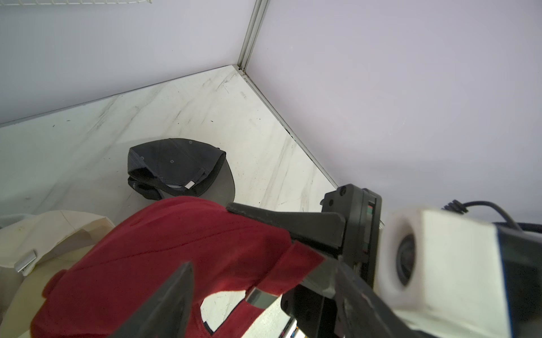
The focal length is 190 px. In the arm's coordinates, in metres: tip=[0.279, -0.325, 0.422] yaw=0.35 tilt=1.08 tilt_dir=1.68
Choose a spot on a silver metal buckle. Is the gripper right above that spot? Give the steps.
Silver metal buckle: pixel (260, 297)
Where the gripper would land: (248, 277)
Error right in the picture ≈ 0.011 m
Error up in the picture ≈ -0.009 m
Picture right, in the arm's axes = (cos(yaw), sin(yaw)) = (cos(0.35), sin(0.35)) = (0.939, 0.343)
Picture up, in the arm's axes = (-sin(yaw), cos(yaw)) = (-0.343, 0.939)
Move = error right × picture right + error up × picture up = 0.011 × (0.939, 0.343) + (-0.009) × (-0.343, 0.939) = (0.013, -0.005) m
New position = tip + move = (0.279, -0.325) + (0.013, -0.005) = (0.292, -0.330) m
Length of the move = √(0.013² + (-0.005)²) = 0.014 m
Lined up (within 0.02 m)? 0.014 < 0.02, so yes
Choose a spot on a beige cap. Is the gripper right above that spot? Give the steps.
Beige cap: pixel (43, 248)
Where the gripper would land: (248, 277)
Error right in the picture ≈ -0.211 m
Error up in the picture ≈ 0.041 m
Picture right, in the arm's axes = (cos(yaw), sin(yaw)) = (cos(0.35), sin(0.35)) = (0.939, 0.343)
Picture up, in the arm's axes = (-sin(yaw), cos(yaw)) = (-0.343, 0.939)
Move = error right × picture right + error up × picture up = -0.211 × (0.939, 0.343) + 0.041 × (-0.343, 0.939) = (-0.212, -0.034) m
New position = tip + move = (0.279, -0.325) + (-0.212, -0.034) = (0.067, -0.359) m
Length of the move = √((-0.212)² + (-0.034)²) = 0.215 m
Lined up (within 0.02 m)? 0.215 ≥ 0.02, so no
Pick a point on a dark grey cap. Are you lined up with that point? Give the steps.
Dark grey cap: pixel (176, 166)
Where the gripper would land: (248, 277)
Error right in the picture ≈ -0.088 m
Error up in the picture ≈ 0.248 m
Picture right, in the arm's axes = (cos(yaw), sin(yaw)) = (cos(0.35), sin(0.35)) = (0.939, 0.343)
Picture up, in the arm's axes = (-sin(yaw), cos(yaw)) = (-0.343, 0.939)
Move = error right × picture right + error up × picture up = -0.088 × (0.939, 0.343) + 0.248 × (-0.343, 0.939) = (-0.168, 0.203) m
New position = tip + move = (0.279, -0.325) + (-0.168, 0.203) = (0.111, -0.122) m
Length of the move = √((-0.168)² + 0.203²) = 0.264 m
Lined up (within 0.02 m)? 0.264 ≥ 0.02, so no
